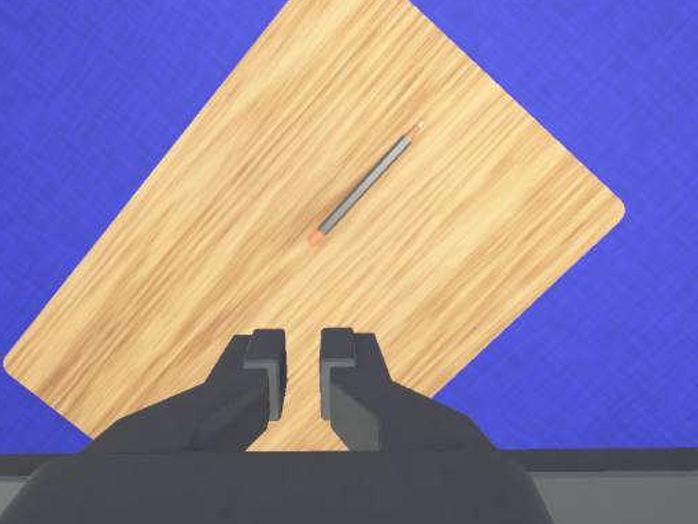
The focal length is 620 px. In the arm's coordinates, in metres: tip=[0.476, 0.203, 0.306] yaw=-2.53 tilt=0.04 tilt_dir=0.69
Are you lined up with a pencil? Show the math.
Pencil: pixel (364, 185)
Going straight down, the gripper lands at: (344, 172)
Offset right in the image: about 0.014 m
Offset up in the image: about -0.008 m
Image right, in the arm's axes = (cos(yaw), sin(yaw)) = (cos(-2.53), sin(-2.53)) = (-0.819, -0.574)
Image up, in the arm's axes = (-sin(yaw), cos(yaw)) = (0.574, -0.819)
Move = offset right * image right + offset up * image up = 0.014 * (-0.819, -0.574) + (-0.008) * (0.574, -0.819) = (-0.016, -0.001) m
Target = tip + move = (0.476, 0.203) + (-0.016, -0.001) = (0.460, 0.202) m
Length of the move = sqrt((-0.016)^2 + (-0.001)^2) = 0.016 m
Lined up (within 0.02 m)? 0.016 < 0.02, so yes
